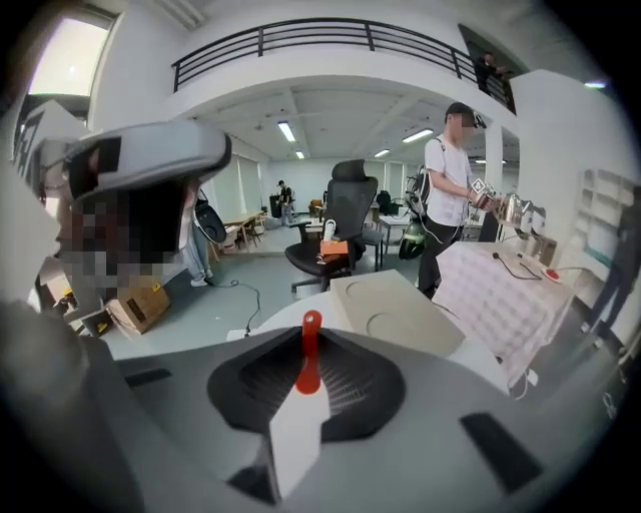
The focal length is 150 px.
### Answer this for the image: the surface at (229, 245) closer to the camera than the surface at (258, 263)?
no

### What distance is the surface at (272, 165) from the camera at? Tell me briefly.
Depth: 480 centimetres.

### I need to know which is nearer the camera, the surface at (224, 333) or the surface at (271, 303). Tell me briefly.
The surface at (224, 333) is the nearer one.

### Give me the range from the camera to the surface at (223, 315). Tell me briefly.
The camera is 123 centimetres from the surface at (223, 315).

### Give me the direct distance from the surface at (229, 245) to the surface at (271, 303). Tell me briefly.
Roughly 235 centimetres.

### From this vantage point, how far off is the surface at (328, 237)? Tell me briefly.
It's roughly 130 centimetres from the lens.

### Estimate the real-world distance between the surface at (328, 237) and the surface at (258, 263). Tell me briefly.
It comes to 137 centimetres.

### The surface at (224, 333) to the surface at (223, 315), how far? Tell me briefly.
That's roughly 23 centimetres.

